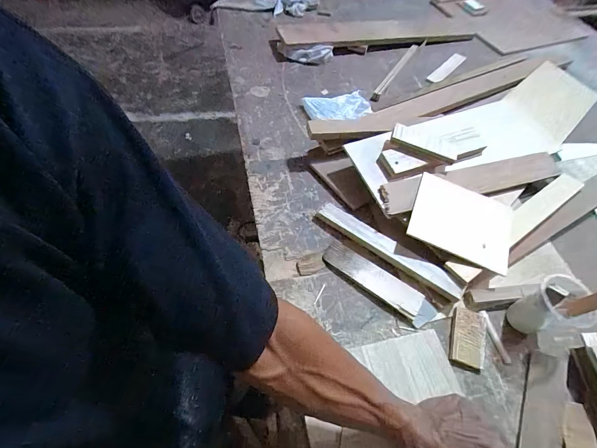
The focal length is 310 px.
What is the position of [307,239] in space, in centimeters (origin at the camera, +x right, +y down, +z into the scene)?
(1.7, 2.7, 54.2)

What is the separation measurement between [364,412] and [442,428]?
0.107 metres

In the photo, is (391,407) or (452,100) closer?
(391,407)

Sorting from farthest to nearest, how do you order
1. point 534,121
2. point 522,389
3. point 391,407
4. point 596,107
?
point 596,107 → point 534,121 → point 522,389 → point 391,407

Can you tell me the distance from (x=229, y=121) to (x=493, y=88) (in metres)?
1.756

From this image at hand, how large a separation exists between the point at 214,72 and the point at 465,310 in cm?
266.0

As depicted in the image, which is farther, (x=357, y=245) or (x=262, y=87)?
(x=262, y=87)

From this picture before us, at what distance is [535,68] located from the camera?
844 mm

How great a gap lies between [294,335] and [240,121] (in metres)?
0.577

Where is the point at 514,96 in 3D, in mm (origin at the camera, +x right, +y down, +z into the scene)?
(528, -312, 748)

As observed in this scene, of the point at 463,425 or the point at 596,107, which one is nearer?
the point at 463,425

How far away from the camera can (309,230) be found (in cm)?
55.2

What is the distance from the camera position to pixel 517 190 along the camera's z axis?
59.9cm

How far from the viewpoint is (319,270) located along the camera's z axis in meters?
0.506

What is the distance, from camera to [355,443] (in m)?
0.367

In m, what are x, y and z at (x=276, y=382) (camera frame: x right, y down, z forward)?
(-0.019, 0.135, 0.261)

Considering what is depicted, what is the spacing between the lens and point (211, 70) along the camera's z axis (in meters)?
2.572

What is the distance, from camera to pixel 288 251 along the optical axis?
0.530 metres

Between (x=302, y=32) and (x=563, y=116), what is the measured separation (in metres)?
0.746

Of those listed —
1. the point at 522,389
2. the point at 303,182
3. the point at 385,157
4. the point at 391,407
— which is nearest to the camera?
the point at 391,407

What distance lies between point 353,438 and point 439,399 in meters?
0.113

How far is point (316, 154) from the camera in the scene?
2.126 feet

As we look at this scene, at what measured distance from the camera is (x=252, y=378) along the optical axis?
254mm
